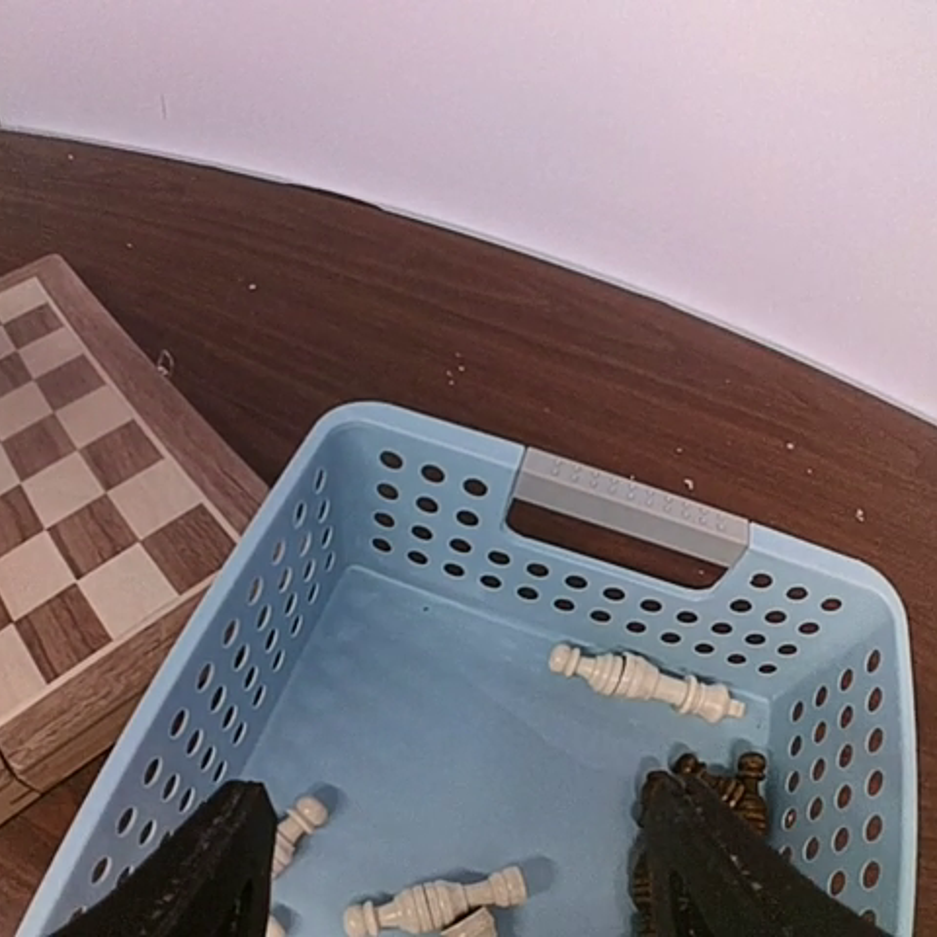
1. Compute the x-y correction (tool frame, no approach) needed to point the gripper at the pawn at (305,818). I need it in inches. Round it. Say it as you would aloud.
left: two inches, down: four inches
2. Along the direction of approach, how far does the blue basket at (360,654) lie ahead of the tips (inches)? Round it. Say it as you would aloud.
five inches
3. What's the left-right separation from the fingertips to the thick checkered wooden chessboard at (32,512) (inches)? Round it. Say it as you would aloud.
left: seven inches
